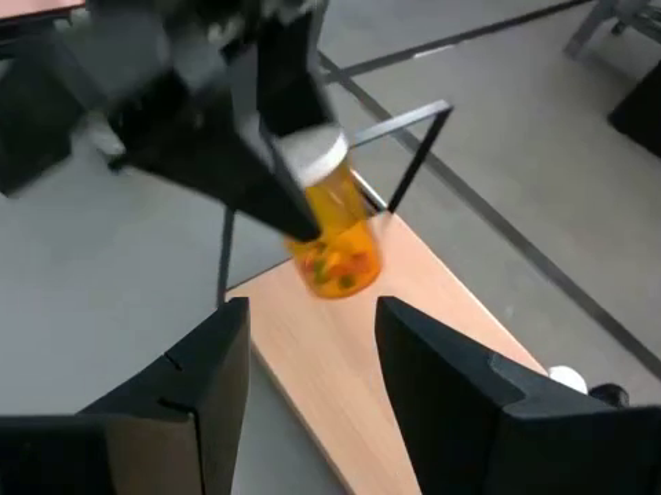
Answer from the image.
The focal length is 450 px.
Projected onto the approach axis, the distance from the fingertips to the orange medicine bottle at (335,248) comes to 8 centimeters.
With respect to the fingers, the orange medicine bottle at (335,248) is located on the right.
